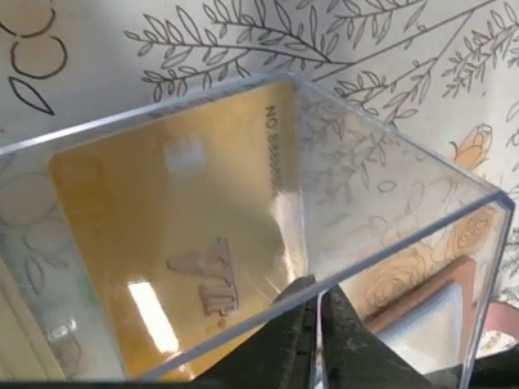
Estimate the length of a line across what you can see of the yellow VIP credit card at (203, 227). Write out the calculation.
Physical size ≈ 5.5 cm
Endpoints: (86, 267), (297, 197)
Size in the image = √((297 − 86)² + (267 − 197)²) = 222 px
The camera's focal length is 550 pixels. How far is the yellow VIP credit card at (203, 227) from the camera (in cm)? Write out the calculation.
Distance from the camera = focal length × physical size / size in the image = 550 × 5.5 / 222 = 13.6 cm
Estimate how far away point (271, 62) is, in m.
0.12
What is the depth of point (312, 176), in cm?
14.8
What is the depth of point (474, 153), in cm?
18.6
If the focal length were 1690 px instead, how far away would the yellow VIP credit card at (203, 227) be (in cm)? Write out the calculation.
Distance from the camera = focal length × physical size / size in the image = 1690 × 5.5 / 222 = 41.9 cm
